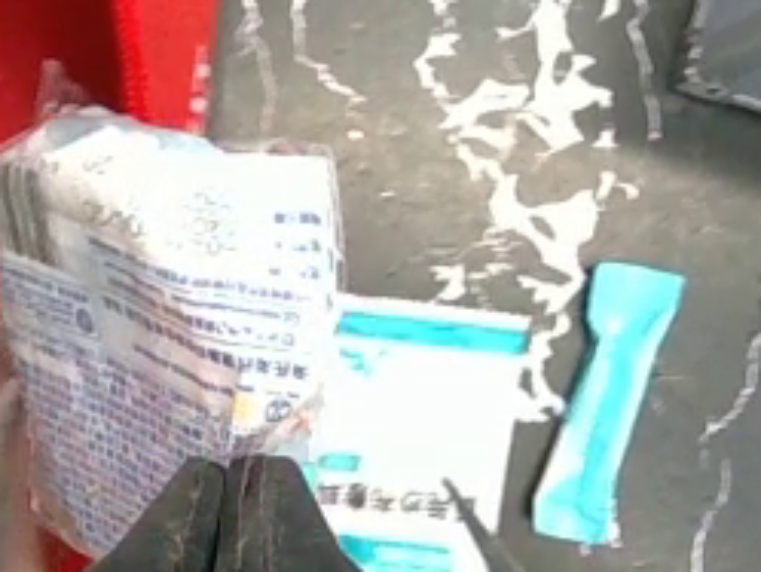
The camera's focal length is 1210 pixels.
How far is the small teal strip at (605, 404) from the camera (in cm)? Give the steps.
True span ≈ 7.5 cm
Endpoints: (571, 538), (641, 266)
Span in pixels = sqrt((641 - 571)^2 + (538 - 266)^2) = 281 px
Depth = focal length * true span / span in pixels = 1210 * 7.5 / 281 = 32.3 cm
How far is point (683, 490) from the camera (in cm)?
32.7
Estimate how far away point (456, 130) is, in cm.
32.1
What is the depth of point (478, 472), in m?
0.325
